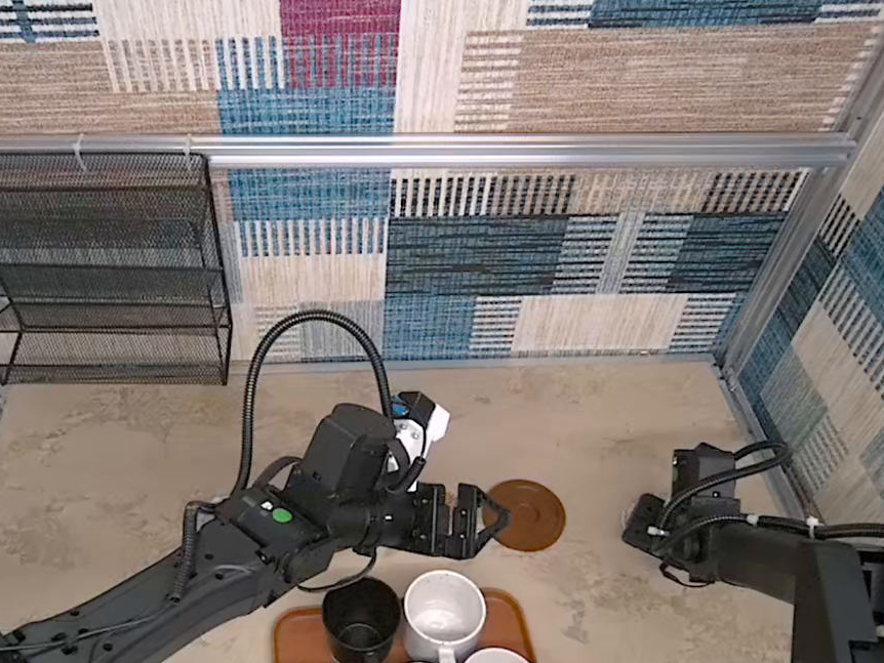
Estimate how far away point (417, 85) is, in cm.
92.0
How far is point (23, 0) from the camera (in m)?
0.83
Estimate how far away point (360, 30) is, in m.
0.86
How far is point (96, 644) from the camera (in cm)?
47.8
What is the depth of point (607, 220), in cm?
107.5
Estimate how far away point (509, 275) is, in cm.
114.7
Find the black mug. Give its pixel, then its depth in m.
(361, 614), 0.896 m
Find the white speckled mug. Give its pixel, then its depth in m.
(445, 610), 0.928 m
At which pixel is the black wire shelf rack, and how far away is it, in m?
(69, 268), 1.115 m
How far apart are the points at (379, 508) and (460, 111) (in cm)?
54.5
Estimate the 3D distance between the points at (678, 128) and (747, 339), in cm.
40.4
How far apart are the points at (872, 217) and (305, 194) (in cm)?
69.9
